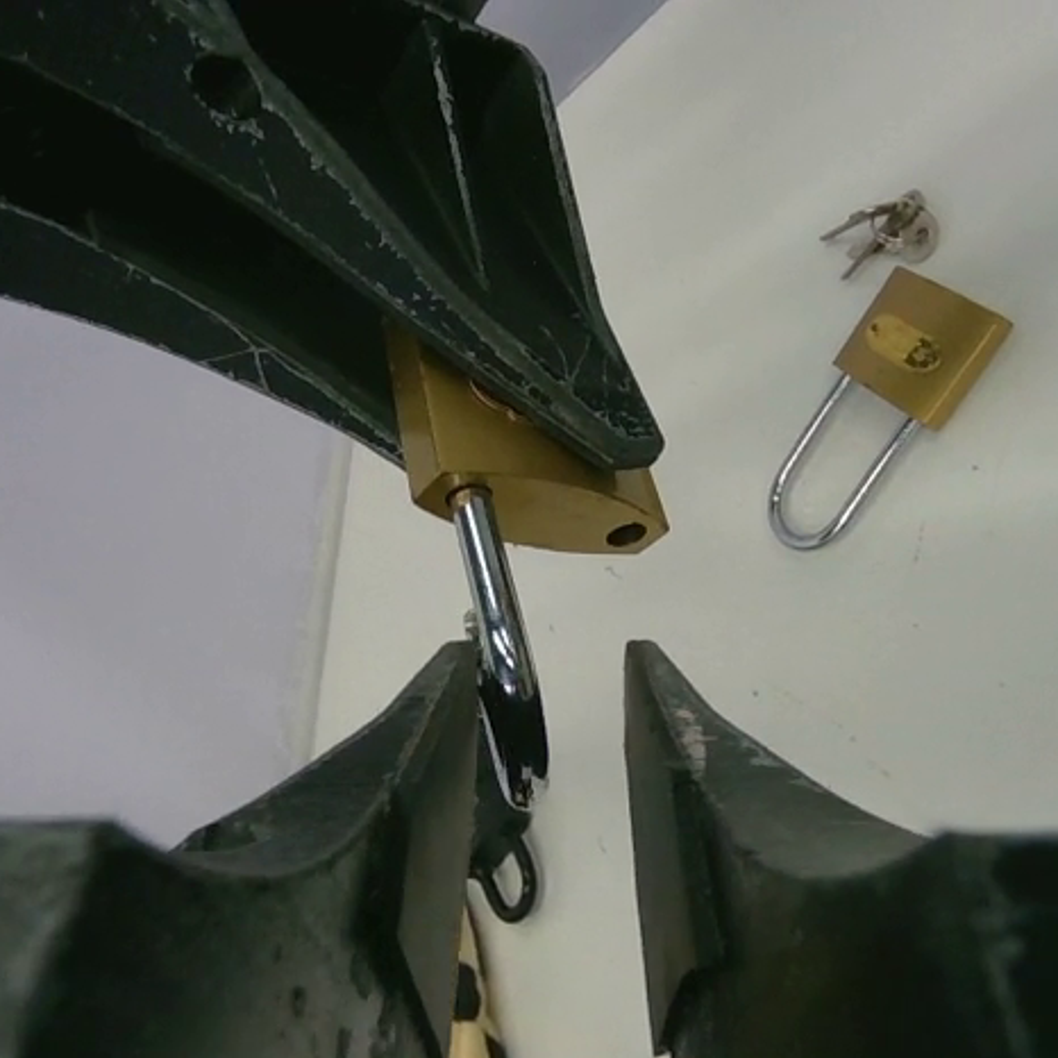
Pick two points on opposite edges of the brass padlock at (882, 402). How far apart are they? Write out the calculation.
Real size ≈ 11.5 cm
Opposite edges: (787, 543), (957, 293)
Apparent size = sqrt((957 - 787)^2 + (543 - 293)^2) = 302 px
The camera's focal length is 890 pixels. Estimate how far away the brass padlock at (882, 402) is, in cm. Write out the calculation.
Depth = focal length * real size / apparent size = 890 * 11.5 / 302 = 33.9 cm
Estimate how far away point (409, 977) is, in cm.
7.5
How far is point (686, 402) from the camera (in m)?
0.446
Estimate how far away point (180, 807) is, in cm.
68.1
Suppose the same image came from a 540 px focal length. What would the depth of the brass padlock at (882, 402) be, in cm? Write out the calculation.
Depth = focal length * real size / apparent size = 540 * 11.5 / 302 = 20.6 cm
